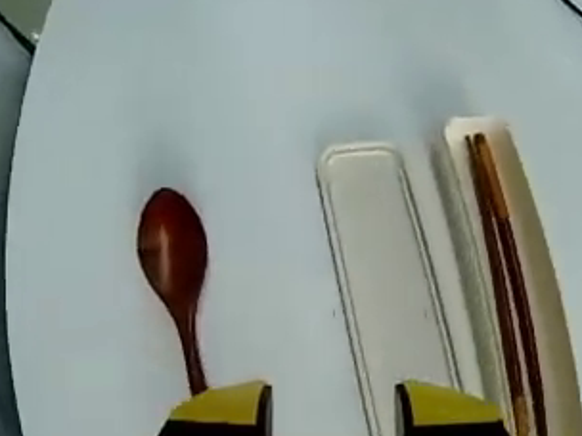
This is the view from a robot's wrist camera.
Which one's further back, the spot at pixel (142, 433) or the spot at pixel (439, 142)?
spot at pixel (439, 142)
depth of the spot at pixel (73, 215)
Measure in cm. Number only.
23.1
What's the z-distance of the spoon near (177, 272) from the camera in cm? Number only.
20.7
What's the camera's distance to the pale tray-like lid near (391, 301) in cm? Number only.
21.5
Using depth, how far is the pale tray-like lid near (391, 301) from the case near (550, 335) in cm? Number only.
9.8
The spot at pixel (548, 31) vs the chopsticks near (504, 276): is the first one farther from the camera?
yes
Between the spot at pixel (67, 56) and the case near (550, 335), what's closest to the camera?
case near (550, 335)
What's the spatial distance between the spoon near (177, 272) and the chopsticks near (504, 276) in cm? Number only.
18.6
